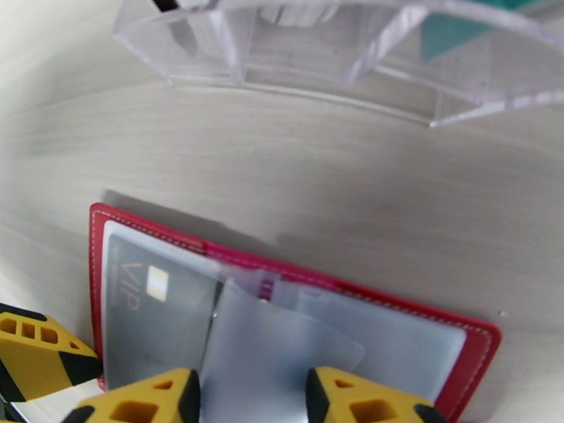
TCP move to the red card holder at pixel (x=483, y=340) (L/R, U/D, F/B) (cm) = 6.7 to the right, 2.0 up and 0.8 back
